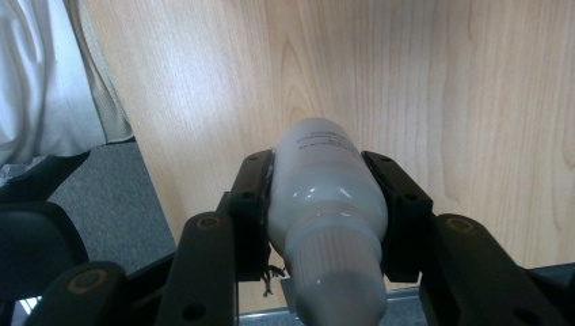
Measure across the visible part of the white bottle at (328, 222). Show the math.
Real size ≈ 3.0 cm
Edges: (269, 222), (385, 222)
Apparent size = 385 - 269 = 116 px
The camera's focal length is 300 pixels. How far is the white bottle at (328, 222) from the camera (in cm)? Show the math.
Distance from the camera = focal length × real size / apparent size = 300 × 3.0 / 116 = 7.8 cm
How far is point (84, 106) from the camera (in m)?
0.253
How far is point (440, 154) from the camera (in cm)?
24.0
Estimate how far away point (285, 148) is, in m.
0.098
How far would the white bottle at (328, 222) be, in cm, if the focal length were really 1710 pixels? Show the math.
Distance from the camera = focal length × real size / apparent size = 1710 × 3.0 / 116 = 44.2 cm
